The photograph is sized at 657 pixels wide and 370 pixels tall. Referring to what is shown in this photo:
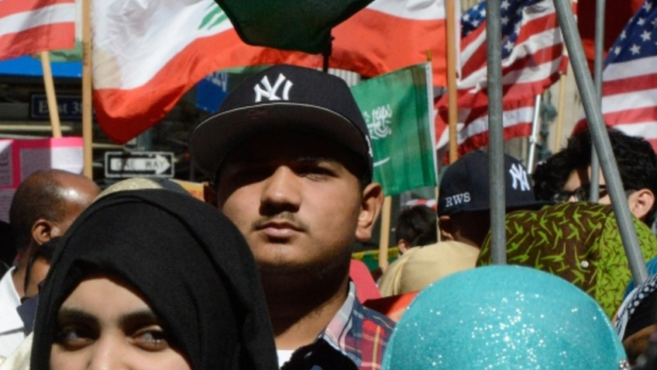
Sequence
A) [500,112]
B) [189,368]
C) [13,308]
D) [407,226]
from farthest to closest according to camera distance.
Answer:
1. [407,226]
2. [13,308]
3. [500,112]
4. [189,368]

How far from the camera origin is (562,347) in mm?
2267

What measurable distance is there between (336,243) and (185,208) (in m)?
0.75

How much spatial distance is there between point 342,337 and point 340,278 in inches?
7.2

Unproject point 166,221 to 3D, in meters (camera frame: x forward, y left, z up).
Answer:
(2.90, 0.29, -0.07)

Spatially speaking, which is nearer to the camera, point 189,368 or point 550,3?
point 189,368

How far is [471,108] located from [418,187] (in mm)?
6449

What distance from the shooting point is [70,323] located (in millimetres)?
2861

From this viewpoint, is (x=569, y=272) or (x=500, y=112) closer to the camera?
(x=500, y=112)

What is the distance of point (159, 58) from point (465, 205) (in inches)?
149

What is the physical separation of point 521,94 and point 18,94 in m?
9.83

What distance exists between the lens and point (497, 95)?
11.4 ft

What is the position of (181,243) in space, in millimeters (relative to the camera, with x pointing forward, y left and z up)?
(2878, 264, -105)

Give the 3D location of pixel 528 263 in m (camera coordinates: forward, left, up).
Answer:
(4.57, -0.57, -0.22)

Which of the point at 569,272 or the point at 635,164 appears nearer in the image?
the point at 569,272

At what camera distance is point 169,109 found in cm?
943

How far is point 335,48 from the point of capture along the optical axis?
9.17 metres

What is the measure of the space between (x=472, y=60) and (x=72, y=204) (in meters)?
8.10

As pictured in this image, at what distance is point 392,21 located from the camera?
9053mm

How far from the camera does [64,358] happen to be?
112 inches

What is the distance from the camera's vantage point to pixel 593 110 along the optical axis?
3.56 meters

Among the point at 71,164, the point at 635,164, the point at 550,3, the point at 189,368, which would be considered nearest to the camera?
the point at 189,368

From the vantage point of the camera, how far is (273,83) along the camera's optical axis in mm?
3709
